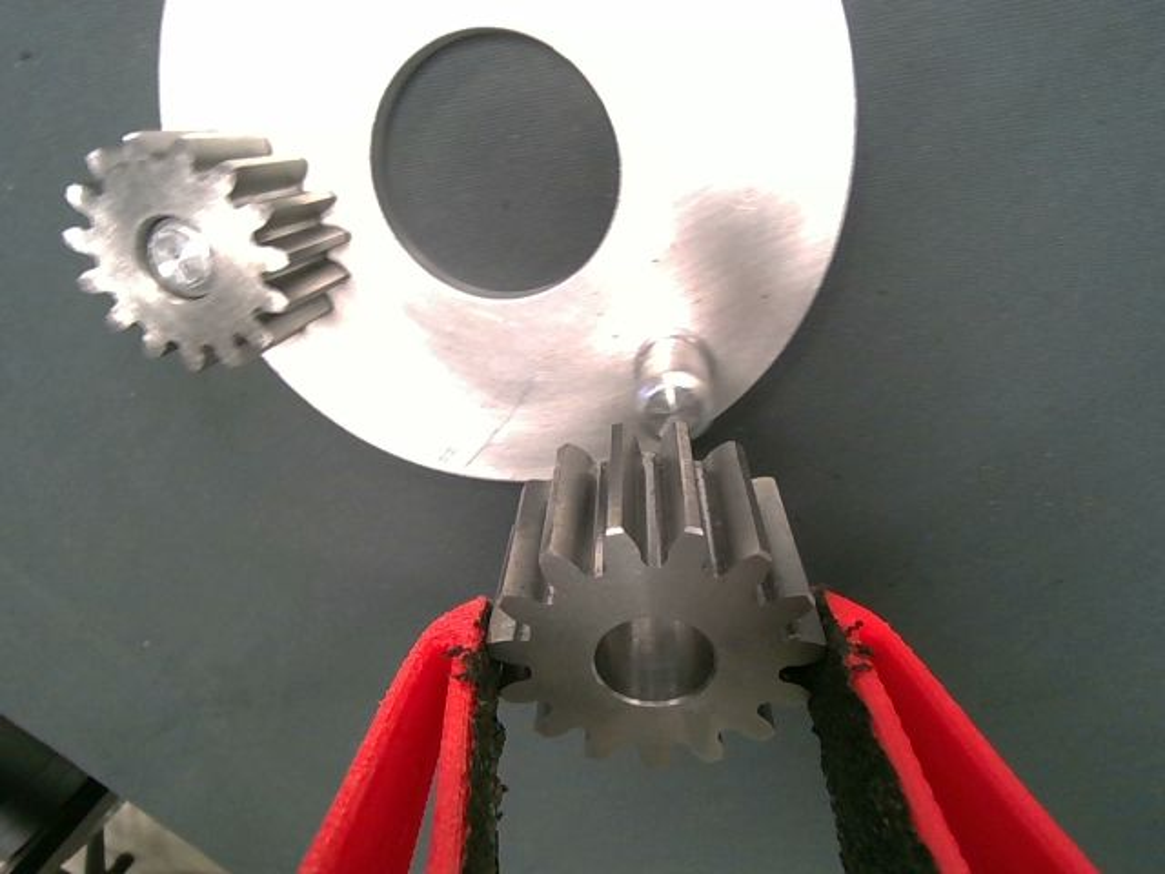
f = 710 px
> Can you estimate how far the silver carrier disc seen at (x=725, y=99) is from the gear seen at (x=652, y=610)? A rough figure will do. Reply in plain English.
The distance from the gear seen at (x=652, y=610) to the silver carrier disc seen at (x=725, y=99) is 10 cm.
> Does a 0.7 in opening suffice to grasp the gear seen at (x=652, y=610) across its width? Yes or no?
No.
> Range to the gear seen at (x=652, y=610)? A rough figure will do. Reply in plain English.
The depth of the gear seen at (x=652, y=610) is 8 cm.
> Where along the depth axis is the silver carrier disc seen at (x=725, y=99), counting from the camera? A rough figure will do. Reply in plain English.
The z-distance from the camera to the silver carrier disc seen at (x=725, y=99) is 13 cm.
